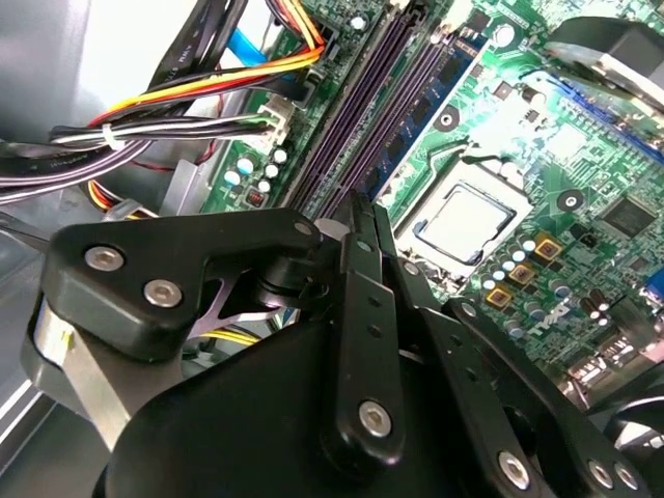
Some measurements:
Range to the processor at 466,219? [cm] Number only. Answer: 20.4
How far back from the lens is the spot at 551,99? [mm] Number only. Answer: 176
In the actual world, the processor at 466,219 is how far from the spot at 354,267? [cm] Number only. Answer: 11.7
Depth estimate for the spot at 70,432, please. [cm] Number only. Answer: 21.9
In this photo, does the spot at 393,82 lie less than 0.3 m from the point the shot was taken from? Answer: Yes.
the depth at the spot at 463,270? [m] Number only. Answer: 0.219
